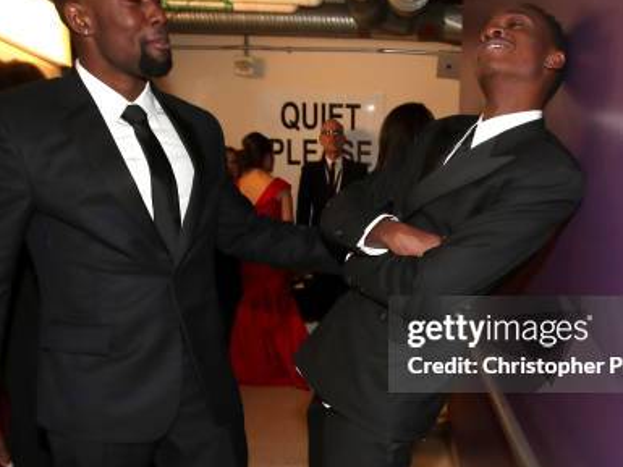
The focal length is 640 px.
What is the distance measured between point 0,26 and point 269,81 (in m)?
2.94

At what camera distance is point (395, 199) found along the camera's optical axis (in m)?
1.80

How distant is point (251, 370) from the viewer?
15.2ft

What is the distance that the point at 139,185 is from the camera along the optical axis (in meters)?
1.53

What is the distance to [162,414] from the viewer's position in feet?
5.12

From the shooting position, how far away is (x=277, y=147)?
6.43 metres

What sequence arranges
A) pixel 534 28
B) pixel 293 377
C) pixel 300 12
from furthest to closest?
pixel 300 12 → pixel 293 377 → pixel 534 28

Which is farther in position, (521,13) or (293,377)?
(293,377)

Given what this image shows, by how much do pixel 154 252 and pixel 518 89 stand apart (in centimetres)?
94

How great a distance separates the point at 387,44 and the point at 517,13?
4974 mm

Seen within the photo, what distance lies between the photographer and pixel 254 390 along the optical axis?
4539mm

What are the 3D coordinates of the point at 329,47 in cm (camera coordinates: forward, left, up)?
(633, -17, 184)

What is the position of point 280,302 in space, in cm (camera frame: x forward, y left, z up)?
(477, 23, -52)

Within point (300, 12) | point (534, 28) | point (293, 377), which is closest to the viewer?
point (534, 28)

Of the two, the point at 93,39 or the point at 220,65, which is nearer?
the point at 93,39

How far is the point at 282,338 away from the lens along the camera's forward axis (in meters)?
4.69

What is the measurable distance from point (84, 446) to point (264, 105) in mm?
5186

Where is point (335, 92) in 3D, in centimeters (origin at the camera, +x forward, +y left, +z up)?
(638, -24, 140)

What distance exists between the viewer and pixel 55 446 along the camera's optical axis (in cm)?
158

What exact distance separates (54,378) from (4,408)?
1012 mm

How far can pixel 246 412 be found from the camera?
4.12 meters

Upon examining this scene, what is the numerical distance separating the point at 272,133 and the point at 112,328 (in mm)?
5076

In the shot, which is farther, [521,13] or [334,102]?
[334,102]
